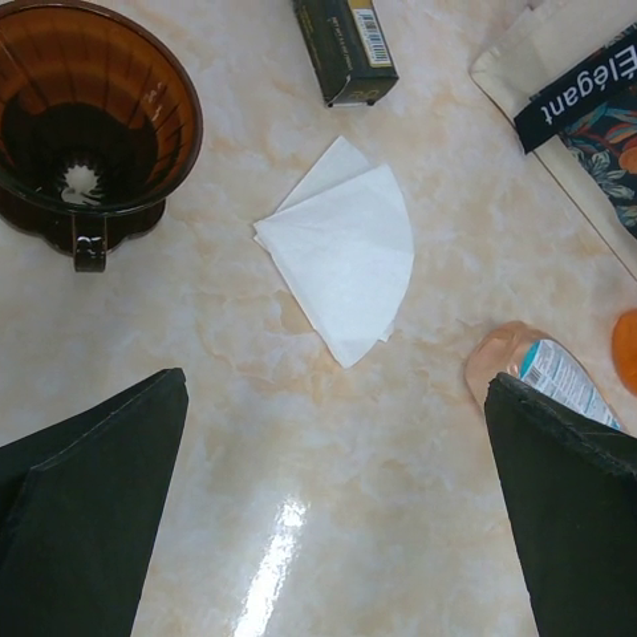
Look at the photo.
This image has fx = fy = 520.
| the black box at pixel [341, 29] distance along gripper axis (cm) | 30.6 |
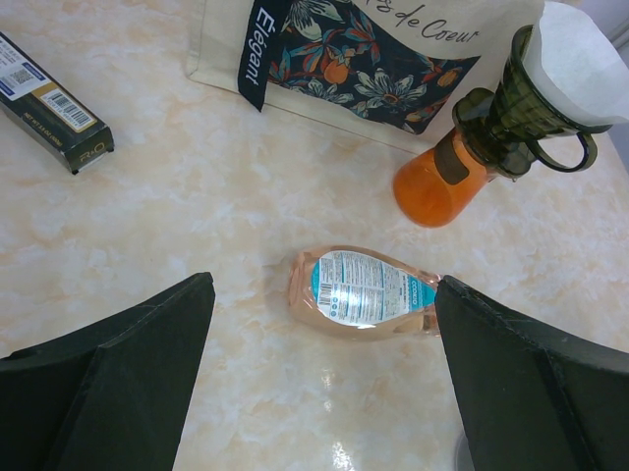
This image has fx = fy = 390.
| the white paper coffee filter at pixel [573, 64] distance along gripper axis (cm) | 18.8 |
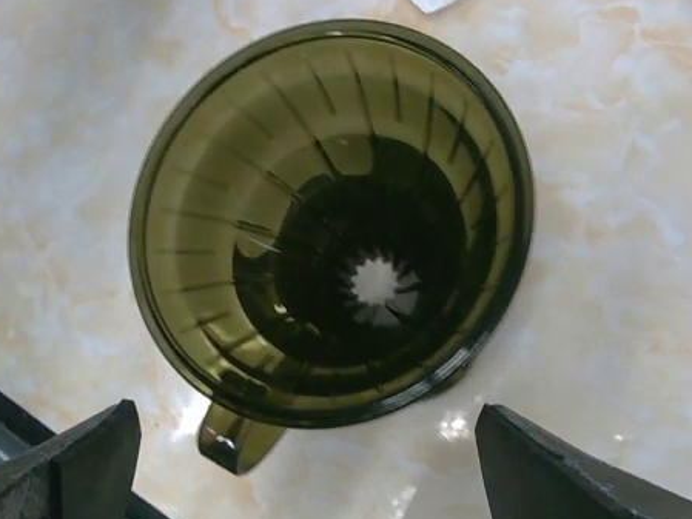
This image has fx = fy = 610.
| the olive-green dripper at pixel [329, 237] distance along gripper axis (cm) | 8.8 |
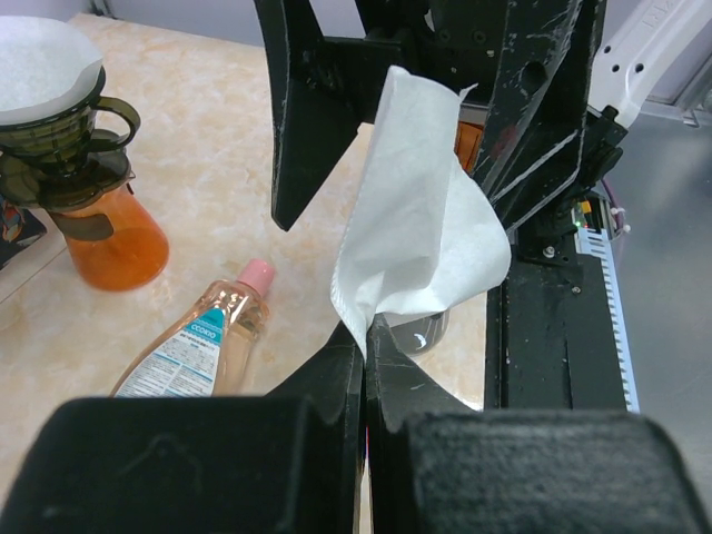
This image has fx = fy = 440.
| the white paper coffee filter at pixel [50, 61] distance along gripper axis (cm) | 19.6 |
